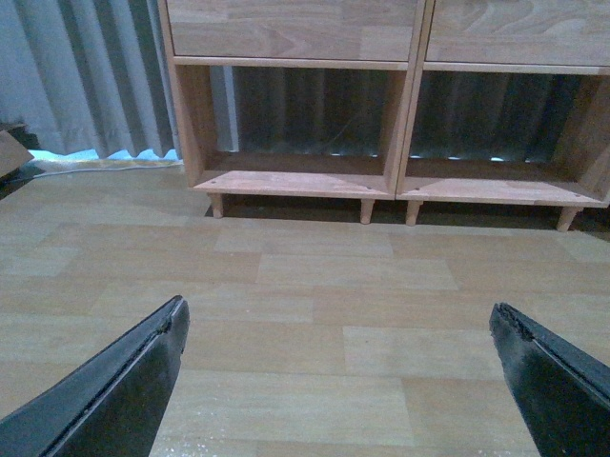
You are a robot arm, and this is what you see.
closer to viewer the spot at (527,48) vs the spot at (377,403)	The spot at (377,403).
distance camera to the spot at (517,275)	38 in.
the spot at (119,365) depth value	3 in.
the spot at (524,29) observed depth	34 in.
